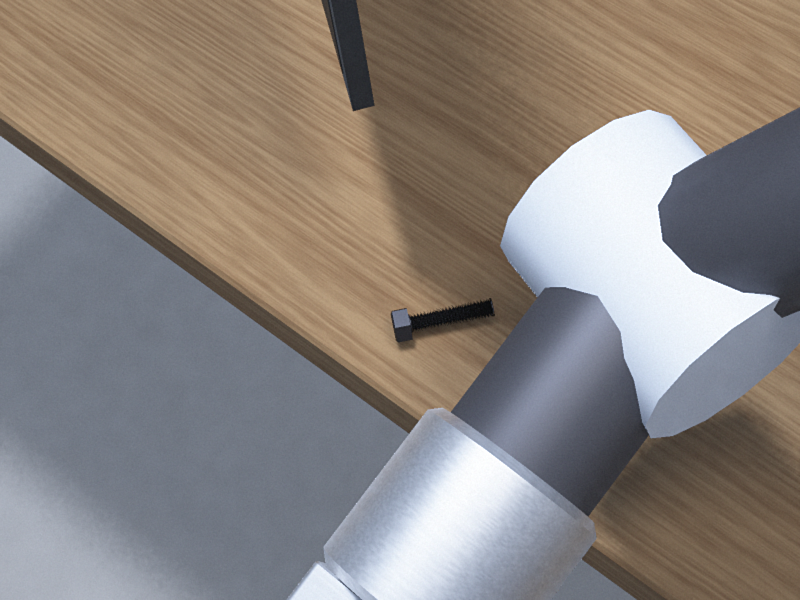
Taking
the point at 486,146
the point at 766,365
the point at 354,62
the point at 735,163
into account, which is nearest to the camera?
the point at 735,163

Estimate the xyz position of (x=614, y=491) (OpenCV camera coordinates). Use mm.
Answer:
(81, 72, 576)

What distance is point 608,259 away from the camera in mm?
421

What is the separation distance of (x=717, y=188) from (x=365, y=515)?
13.2cm

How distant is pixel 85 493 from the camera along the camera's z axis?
4.842 feet

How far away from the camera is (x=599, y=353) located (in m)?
0.420

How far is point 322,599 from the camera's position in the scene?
422 mm

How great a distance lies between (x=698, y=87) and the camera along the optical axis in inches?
25.71

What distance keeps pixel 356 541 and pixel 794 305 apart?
0.445 feet

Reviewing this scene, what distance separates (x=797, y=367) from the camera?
59.2cm

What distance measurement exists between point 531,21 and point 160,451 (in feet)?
2.973

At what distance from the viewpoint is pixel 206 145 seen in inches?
26.01

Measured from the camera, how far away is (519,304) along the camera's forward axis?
614mm

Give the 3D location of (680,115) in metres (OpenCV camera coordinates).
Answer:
(0.119, -0.078, 0.648)

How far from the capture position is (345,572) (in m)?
0.417

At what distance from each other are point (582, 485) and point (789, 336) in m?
0.077

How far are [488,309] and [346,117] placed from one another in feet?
0.379

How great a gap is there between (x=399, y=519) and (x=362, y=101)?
0.177 metres

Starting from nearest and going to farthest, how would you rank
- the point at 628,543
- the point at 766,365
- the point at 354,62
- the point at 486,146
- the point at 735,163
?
the point at 735,163, the point at 766,365, the point at 354,62, the point at 628,543, the point at 486,146

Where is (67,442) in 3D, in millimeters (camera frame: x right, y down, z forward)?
(-328, 140, 1501)

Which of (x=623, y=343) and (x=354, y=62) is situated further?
(x=354, y=62)

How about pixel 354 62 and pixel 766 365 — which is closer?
pixel 766 365

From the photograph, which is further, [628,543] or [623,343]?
[628,543]
